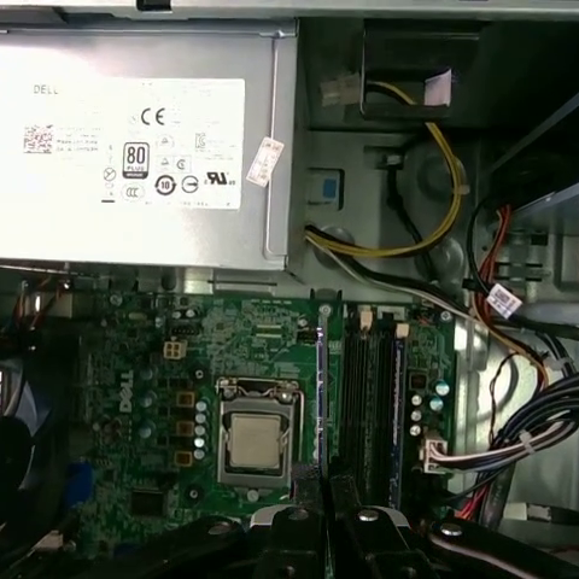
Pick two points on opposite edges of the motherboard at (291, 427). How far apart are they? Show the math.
True span ≈ 22.9 cm
Edge pixels: (80, 423), (451, 431)
Span in the image = √((451 - 80)² + (431 - 423)²) = 371 px
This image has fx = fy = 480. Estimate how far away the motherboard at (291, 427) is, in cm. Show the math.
Distance = focal length × true span / span in the image = 480 × 22.9 / 371 = 29.6 cm
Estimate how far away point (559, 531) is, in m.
0.286
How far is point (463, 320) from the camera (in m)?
0.293
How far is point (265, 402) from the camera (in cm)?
28.9
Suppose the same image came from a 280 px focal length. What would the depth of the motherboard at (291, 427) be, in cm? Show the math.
Distance = focal length × true span / span in the image = 280 × 22.9 / 371 = 17.3 cm
